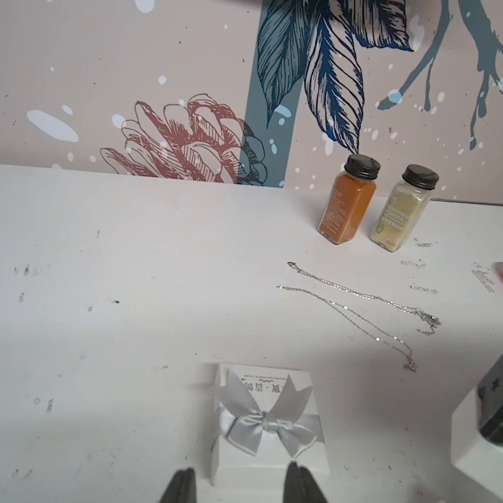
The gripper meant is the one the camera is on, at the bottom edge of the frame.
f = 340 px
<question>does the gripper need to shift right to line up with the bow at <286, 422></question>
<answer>Yes.</answer>
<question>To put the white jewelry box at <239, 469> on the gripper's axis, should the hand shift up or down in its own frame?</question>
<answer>Down.</answer>
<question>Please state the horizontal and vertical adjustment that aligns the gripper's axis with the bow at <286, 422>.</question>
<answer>3.2 cm to the right; 8.6 cm down.</answer>
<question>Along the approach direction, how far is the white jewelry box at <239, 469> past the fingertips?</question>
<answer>~7.9 cm.</answer>
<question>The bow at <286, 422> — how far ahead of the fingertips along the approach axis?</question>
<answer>~10.2 cm.</answer>
